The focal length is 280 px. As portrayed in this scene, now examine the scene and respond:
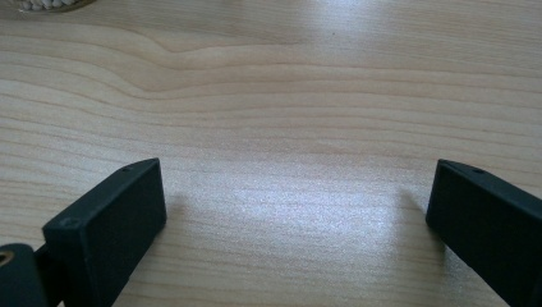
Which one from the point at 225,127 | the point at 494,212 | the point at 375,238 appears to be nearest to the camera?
the point at 494,212

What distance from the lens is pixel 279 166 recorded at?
0.108 m

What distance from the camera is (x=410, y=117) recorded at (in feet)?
0.391

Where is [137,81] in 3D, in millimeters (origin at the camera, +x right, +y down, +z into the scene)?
(-61, -33, 127)

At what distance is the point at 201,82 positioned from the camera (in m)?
0.127

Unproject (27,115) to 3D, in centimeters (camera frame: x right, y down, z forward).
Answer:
(-10.4, -1.6, 11.9)

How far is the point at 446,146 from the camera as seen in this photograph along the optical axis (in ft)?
0.369

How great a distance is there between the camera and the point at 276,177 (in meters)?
0.106

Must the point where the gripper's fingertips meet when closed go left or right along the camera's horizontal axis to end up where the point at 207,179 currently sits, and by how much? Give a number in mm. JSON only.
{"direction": "left", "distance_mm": 33}

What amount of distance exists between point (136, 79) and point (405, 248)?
5.16 inches

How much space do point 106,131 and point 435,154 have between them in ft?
0.442

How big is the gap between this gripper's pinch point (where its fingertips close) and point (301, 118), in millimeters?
22

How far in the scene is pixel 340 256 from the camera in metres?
0.093

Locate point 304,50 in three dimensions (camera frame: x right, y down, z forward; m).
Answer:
(0.017, -0.050, 0.136)

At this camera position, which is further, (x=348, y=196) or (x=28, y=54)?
(x=28, y=54)

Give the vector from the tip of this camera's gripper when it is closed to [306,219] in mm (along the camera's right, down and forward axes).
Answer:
(4, 17, -14)

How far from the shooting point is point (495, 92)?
125 mm

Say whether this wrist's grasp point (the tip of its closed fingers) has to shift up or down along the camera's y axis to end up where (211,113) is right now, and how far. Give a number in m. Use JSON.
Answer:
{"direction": "up", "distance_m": 0.024}

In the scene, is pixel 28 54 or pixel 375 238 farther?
pixel 28 54

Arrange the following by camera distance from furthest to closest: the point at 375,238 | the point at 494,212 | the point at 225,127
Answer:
the point at 225,127 → the point at 375,238 → the point at 494,212

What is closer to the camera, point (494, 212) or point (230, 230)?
point (494, 212)

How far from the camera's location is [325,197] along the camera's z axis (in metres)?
0.103

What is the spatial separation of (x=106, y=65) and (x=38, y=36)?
1.75 inches

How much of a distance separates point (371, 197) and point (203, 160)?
0.214ft

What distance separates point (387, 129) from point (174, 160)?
0.088 m

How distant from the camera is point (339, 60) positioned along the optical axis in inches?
5.23

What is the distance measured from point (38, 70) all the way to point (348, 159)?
0.147 metres
